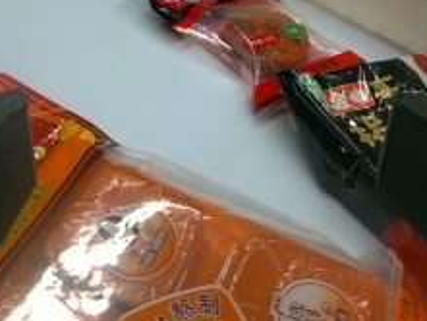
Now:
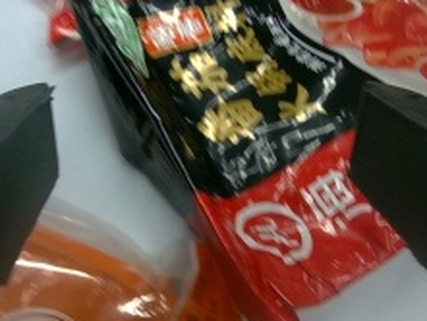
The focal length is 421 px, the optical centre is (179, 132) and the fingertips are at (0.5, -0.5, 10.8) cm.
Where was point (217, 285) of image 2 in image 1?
[412, 283]
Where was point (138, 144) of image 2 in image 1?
[341, 178]
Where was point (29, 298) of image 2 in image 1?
[305, 273]
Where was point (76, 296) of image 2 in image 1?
[334, 275]
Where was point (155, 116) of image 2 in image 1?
[363, 156]
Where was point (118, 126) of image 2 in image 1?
[319, 166]
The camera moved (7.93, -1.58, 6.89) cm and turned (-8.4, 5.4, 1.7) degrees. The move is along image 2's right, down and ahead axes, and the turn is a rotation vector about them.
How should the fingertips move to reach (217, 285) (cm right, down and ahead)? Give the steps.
Match in image 1: (412, 283)
Lens distortion: small
Corrected for the turn = (412, 283) rotated by (8.4, -5.4, -1.7) degrees = (358, 206)
Disparity in x = 358 - 217 = 141 px
Pixels from centre = 358 - 179 = 179 px
Depth = (focal length * move right - pixels from centre * move ahead) / disparity = (421 * 7.93 - 179 * 6.89) / 141 = (3338.53 - 1233.31) / 141 = 2105.22 / 141 = 14.9 cm
Right of the camera = (x - centre x) * depth / focal length = (217 - 179) * 14.9 / 421 = 1.3 cm
Down from the camera = (y - centre y) * depth / focal length = (285 - 132) * 14.9 / 421 = 5.4 cm
From the fingertips = (right, down, depth) - fingertips = (1.3, 5.4, 14.9) - (0.5, -0.5, 10.8) = (0.8, 5.9, 4.1) cm
Between the fingers? no
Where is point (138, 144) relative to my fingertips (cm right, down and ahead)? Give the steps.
Match in image 1: (341, 178)
Lens distortion: small
Corrected for the turn = (341, 178) rotated by (8.4, -5.4, -1.7) degrees = (297, 112)
Disparity in x = 297 - 138 = 159 px
Pixels from centre = 297 - 179 = 118 px
Depth = (focal length * move right - pixels from centre * move ahead) / disparity = (421 * 7.93 - 118 * 6.89) / 159 = (3338.53 - 813.02) / 159 = 2525.51 / 159 = 15.9 cm
Right of the camera = (x - centre x) * depth / focal length = (138 - 179) * 15.9 / 421 = -1.5 cm
Down from the camera = (y - centre y) * depth / focal length = (144 - 132) * 15.9 / 421 = 0.5 cm
From the fingertips = (right, down, depth) - fingertips = (-1.5, 0.5, 15.9) - (0.5, -0.5, 10.8) = (-2.0, 1.0, 5.1) cm
Between the fingers? no
